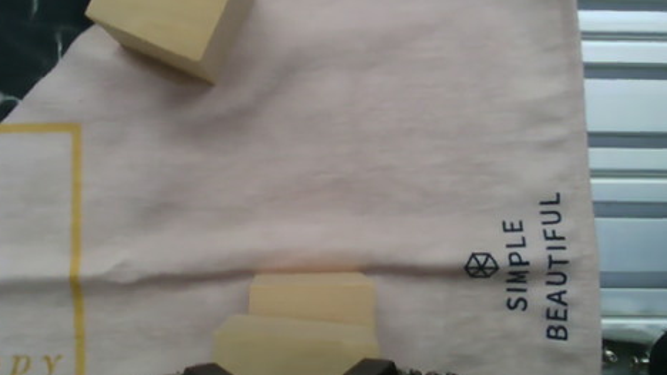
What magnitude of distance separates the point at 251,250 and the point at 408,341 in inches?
4.04

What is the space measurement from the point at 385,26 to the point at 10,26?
214 mm

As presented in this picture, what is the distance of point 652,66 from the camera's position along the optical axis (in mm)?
385

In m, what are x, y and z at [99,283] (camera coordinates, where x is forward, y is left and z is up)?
(0.357, 0.132, -0.054)

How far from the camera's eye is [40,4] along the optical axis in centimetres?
36.2

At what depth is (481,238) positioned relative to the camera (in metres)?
0.368

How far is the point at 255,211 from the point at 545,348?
0.591 feet

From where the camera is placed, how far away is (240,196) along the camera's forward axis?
0.364 m

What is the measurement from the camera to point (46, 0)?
36.2 centimetres

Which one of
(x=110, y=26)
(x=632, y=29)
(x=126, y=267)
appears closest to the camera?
(x=110, y=26)

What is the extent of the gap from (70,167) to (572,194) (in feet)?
0.932

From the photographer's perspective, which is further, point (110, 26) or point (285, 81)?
point (285, 81)

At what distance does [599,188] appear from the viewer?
1.250 ft

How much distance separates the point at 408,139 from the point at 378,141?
1.7 cm

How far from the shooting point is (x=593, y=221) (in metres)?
0.369

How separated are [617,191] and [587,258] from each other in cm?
4.6

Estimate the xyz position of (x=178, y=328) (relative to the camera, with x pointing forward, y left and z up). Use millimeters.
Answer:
(360, 87, -80)

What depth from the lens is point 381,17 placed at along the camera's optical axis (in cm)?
37.3

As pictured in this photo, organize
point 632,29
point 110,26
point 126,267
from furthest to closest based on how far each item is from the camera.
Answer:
1. point 632,29
2. point 126,267
3. point 110,26

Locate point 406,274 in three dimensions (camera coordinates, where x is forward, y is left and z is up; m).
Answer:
(0.367, -0.042, -0.049)

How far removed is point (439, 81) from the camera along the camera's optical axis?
0.373 meters
